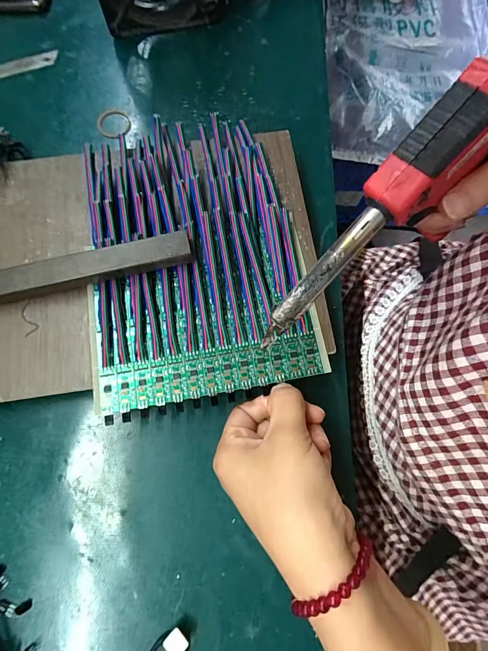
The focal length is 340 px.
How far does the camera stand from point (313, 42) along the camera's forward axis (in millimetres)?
369

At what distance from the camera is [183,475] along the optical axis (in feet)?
0.833

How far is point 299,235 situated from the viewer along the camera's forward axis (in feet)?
0.894

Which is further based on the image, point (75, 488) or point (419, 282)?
point (419, 282)

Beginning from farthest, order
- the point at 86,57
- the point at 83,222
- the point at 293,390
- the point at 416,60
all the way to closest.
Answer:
the point at 416,60
the point at 86,57
the point at 83,222
the point at 293,390

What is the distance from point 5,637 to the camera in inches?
8.90

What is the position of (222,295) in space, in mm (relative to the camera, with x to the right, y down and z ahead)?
(-16, -23, 258)

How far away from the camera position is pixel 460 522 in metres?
0.235

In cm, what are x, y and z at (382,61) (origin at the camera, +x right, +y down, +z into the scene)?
(30.0, -57.2, 74.4)

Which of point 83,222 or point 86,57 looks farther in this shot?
point 86,57

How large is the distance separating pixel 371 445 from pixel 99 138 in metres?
0.392

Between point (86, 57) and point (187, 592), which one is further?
point (86, 57)

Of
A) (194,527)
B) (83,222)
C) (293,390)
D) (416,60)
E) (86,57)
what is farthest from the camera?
(416,60)

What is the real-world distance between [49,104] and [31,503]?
36.6 cm

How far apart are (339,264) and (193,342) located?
4.51 inches

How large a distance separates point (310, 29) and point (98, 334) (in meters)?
0.394

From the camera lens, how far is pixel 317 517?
0.168m

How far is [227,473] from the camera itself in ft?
0.667

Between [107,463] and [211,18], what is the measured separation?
45.5cm

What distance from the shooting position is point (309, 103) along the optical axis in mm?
355

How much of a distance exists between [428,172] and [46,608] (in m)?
0.356

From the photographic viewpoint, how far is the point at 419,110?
72.5 centimetres

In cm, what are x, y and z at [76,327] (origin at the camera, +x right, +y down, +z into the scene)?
(-12.3, 0.1, 25.3)
